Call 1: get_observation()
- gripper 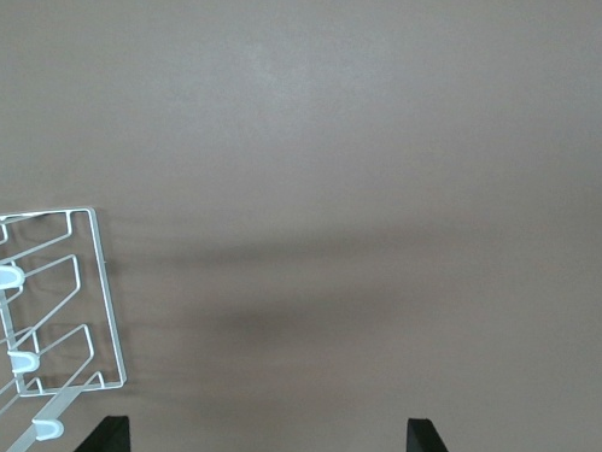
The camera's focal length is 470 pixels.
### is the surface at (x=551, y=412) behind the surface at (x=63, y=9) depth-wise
yes

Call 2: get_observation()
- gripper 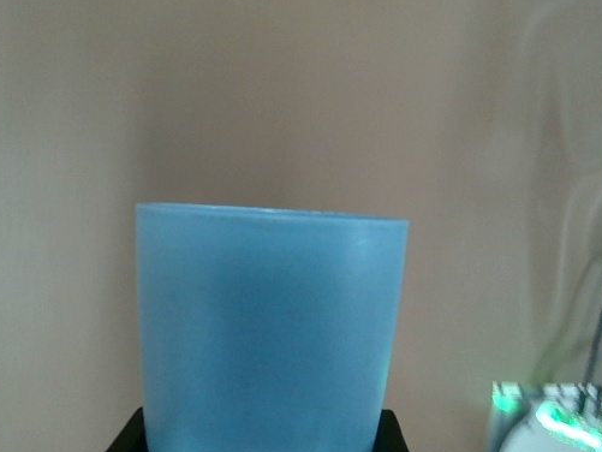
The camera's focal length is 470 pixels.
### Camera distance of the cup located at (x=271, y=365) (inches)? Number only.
5.0

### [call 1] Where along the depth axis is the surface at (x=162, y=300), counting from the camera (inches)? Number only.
22.1

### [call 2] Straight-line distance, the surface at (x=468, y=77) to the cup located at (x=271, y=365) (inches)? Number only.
21.3

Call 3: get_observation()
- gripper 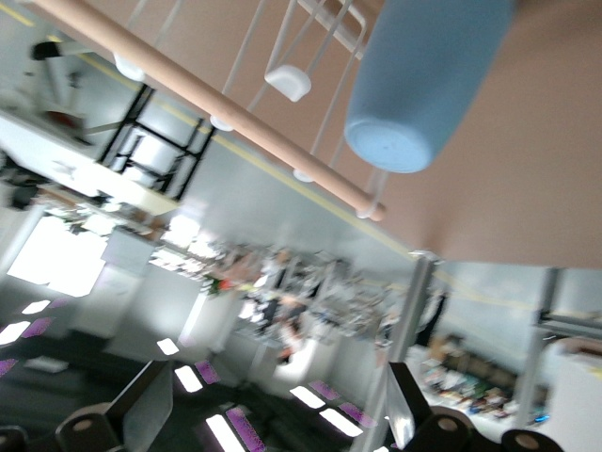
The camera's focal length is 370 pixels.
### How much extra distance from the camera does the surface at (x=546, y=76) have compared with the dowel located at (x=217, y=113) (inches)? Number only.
3.5

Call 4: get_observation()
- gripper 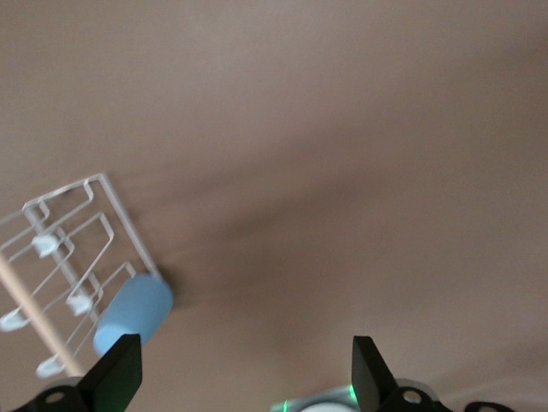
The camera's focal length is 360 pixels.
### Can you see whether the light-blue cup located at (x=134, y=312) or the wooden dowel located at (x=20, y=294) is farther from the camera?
light-blue cup

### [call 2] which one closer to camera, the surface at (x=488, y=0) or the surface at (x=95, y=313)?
surface at (x=95, y=313)

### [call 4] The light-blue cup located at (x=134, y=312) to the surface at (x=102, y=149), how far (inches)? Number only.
9.1

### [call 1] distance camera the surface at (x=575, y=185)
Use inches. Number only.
21.5

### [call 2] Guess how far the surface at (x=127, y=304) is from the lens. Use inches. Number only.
16.0

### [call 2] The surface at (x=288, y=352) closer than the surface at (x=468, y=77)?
yes

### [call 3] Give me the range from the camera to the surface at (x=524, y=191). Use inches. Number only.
18.9

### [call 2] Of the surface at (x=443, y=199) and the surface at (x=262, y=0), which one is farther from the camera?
surface at (x=443, y=199)

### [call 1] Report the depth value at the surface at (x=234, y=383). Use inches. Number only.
23.0

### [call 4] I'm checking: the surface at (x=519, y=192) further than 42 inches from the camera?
no

